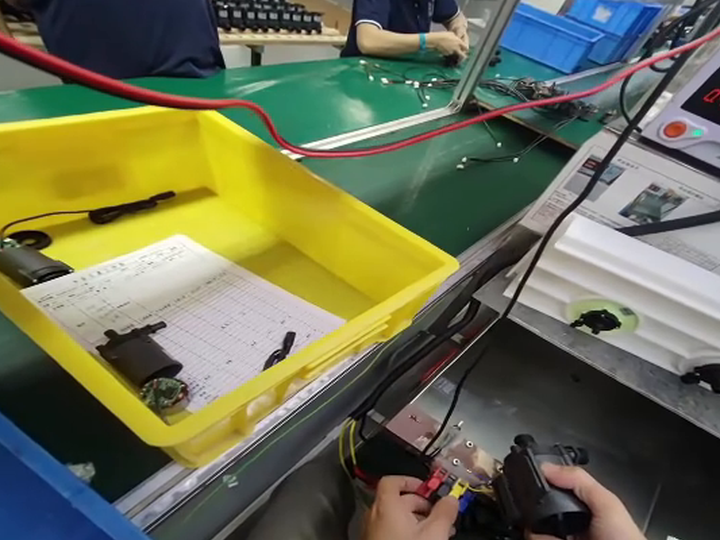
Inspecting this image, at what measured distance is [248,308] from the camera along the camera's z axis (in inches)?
21.85

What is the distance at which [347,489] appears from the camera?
0.632 metres

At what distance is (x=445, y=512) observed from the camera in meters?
0.357

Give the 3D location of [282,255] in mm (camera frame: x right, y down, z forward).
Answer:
(-115, -27, 667)

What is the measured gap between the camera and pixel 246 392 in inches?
11.93

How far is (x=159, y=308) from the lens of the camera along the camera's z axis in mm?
536

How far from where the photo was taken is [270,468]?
1.044 metres

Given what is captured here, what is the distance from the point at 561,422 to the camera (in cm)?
81.6

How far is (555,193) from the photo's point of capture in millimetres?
621

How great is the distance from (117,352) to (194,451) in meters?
0.149

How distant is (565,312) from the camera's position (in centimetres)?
63.6

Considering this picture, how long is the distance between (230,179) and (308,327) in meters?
0.313

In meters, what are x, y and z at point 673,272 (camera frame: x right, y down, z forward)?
(0.418, 0.003, 0.523)

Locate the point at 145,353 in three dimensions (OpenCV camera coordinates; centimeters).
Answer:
(-21.5, 11.3, 44.5)
